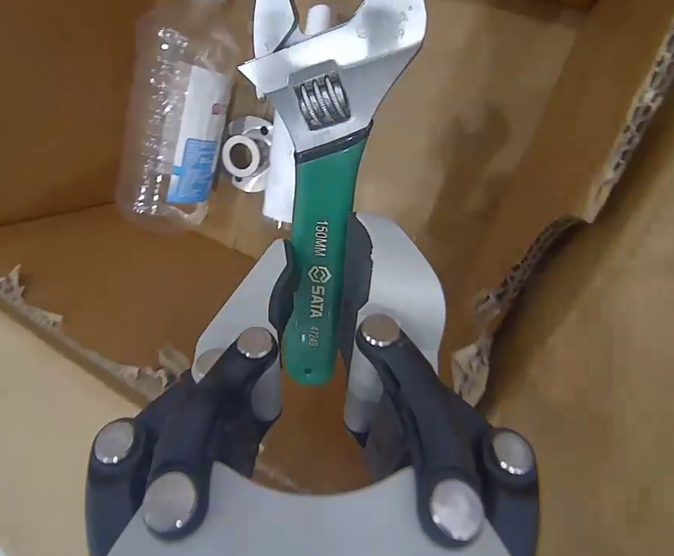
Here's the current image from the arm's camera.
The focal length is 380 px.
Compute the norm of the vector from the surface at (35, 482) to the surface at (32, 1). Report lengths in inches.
10.3 in
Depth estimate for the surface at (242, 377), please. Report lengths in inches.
3.2 in
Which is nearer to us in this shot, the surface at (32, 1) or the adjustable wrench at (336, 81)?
the adjustable wrench at (336, 81)
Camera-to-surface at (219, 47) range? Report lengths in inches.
9.0 in
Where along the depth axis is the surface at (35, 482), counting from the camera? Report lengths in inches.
7.0 in
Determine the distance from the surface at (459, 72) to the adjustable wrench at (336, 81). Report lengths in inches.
6.0 in
